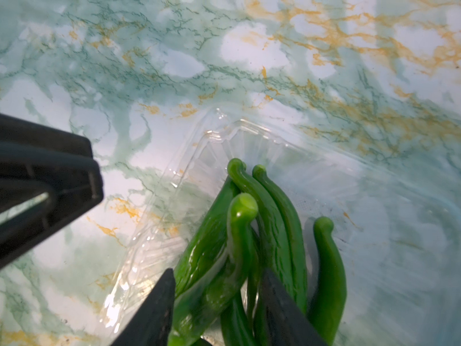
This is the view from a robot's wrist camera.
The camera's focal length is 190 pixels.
Operator: Where does the curved pepper at (200, 304) lie vertically with respect to the gripper's line of approach, according to the wrist camera? Use mm. No need to be exact.
Robot: 25 mm down
Operator: What is the remaining forward travel for the fingers to reach the container at (402, 232)? Use mm. No need to be exact.
Robot: Approximately 40 mm
Operator: The container at (402, 232) is on the left or the right of the end effector?
Robot: Right
